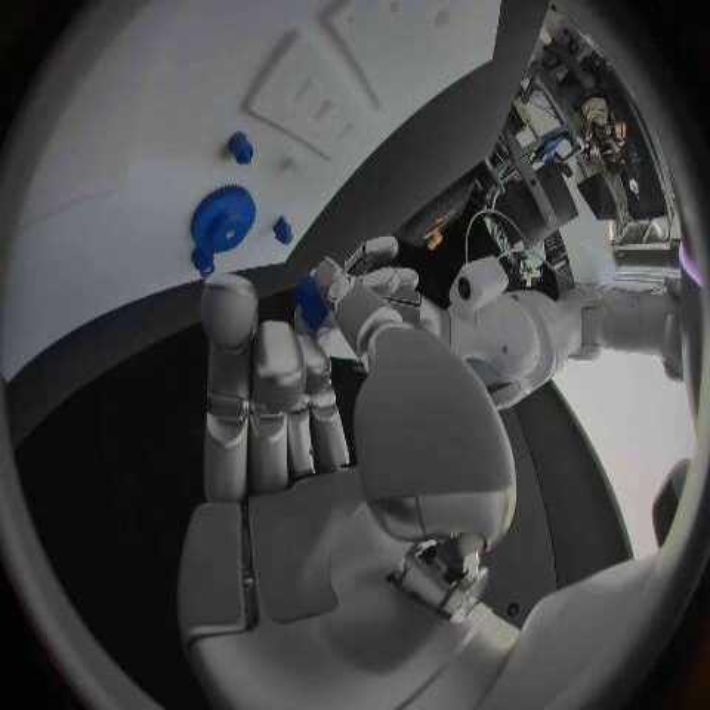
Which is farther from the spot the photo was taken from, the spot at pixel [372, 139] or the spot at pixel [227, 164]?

spot at pixel [372, 139]

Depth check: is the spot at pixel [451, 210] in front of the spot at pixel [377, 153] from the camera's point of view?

No.

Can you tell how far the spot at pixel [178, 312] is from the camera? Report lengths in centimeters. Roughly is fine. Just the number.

20

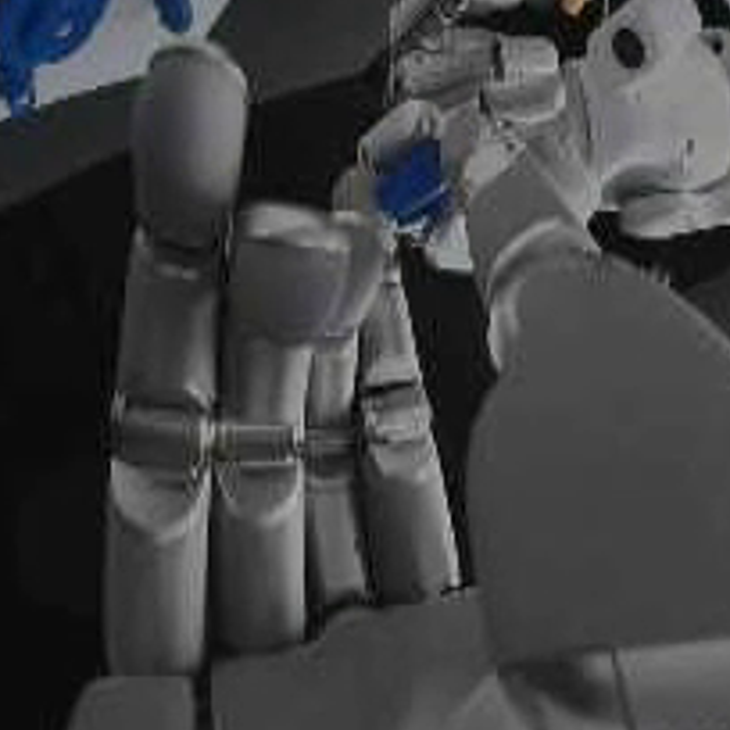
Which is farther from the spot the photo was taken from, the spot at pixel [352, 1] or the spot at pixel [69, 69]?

spot at pixel [352, 1]

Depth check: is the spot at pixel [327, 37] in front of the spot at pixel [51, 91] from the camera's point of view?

No.

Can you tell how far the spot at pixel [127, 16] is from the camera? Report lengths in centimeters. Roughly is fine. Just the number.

24

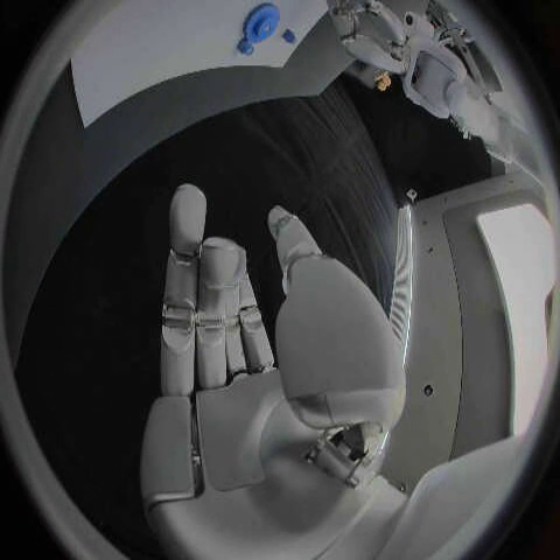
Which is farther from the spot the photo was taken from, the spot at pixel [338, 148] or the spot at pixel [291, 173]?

spot at pixel [338, 148]

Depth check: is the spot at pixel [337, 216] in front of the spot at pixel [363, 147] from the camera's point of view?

Yes.

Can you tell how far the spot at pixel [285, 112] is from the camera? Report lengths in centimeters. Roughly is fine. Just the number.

84

